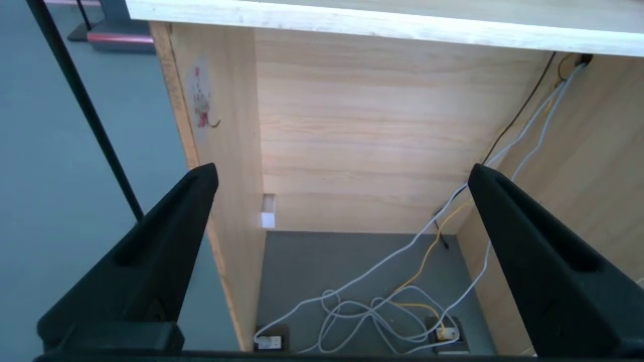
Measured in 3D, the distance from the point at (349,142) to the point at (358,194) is 215 millimetres.
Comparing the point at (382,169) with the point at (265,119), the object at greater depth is the point at (382,169).
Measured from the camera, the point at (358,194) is 1088 millimetres away.
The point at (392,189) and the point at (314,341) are 514 millimetres apart.
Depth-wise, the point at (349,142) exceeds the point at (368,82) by 125 millimetres.
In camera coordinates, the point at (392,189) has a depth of 1083 millimetres.
